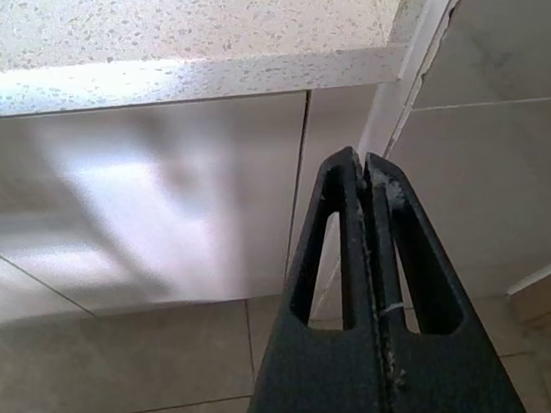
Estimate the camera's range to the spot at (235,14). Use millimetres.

329

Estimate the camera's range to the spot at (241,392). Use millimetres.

1217

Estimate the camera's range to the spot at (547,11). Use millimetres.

284

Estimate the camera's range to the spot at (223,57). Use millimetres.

323

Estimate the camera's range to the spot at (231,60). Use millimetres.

325

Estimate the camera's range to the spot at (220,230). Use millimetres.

710

